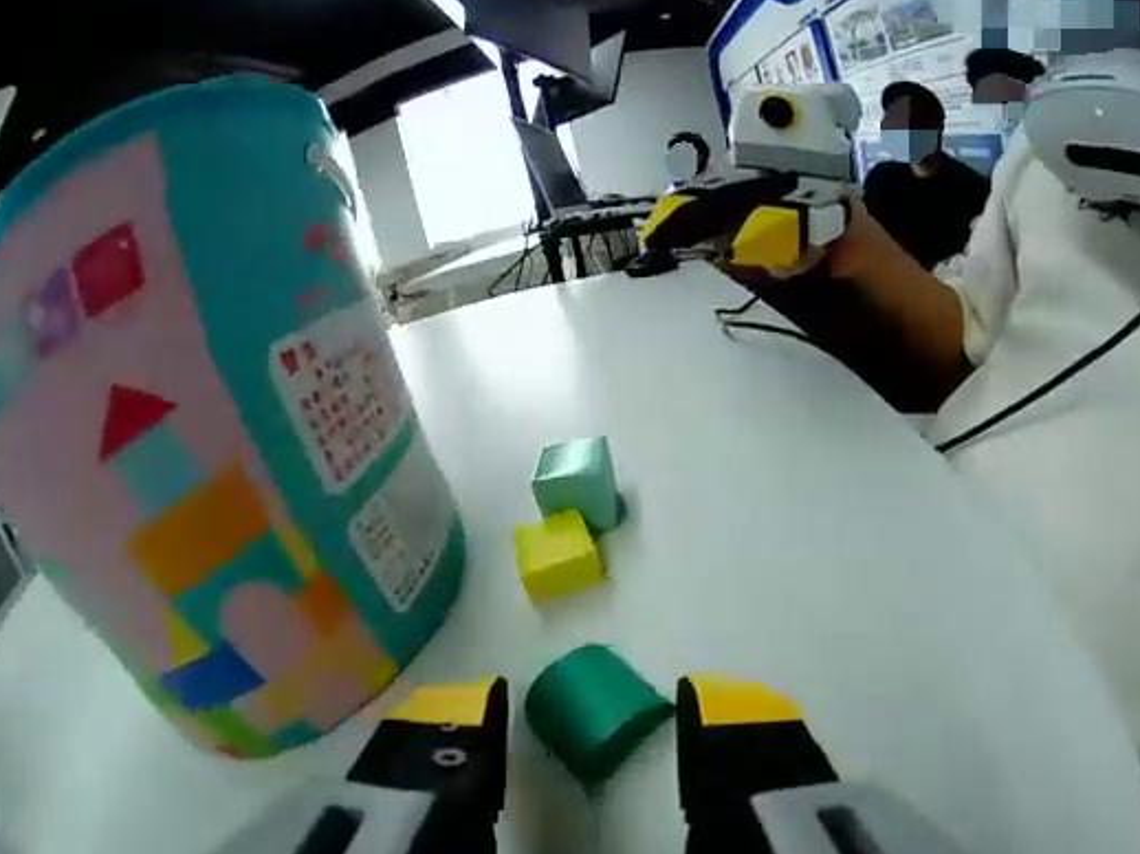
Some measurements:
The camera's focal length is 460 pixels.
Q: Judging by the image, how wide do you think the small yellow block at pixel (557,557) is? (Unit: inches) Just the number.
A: 1.1
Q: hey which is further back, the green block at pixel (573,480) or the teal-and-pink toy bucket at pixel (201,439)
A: green block
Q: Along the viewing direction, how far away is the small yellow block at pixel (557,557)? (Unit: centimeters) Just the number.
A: 16.4
